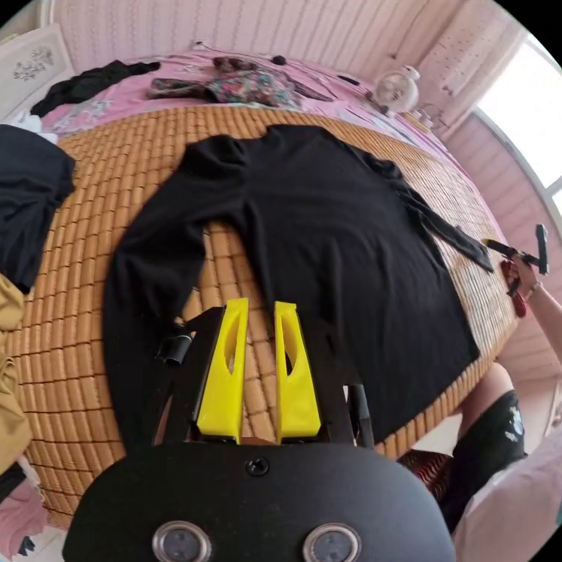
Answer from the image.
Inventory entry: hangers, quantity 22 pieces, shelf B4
Prompt: Which sits in front relative to the camera, point (221,421) or the black shirt at (338,232)?
Response: point (221,421)

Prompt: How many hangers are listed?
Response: The entry lists 22 hangers.

Prompt: The bamboo mat at (128,180): less than 0.7 meters from camera?
Response: yes

Prompt: Report the depth value at point (368,217). [m] Round it.
Response: roughly 0.37 meters

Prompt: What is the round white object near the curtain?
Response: A small fan

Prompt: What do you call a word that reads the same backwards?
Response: A word that reads the same backwards is called a palindrome.

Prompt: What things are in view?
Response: Black long-sleeved top, woven mat, gripper, other clothes, fan, curtain, window, person's arm and leg

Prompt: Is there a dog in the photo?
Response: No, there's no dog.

Prompt: I want to know how far point (270,330) is from the camera. [m] Round it.
Response: roughly 0.24 meters

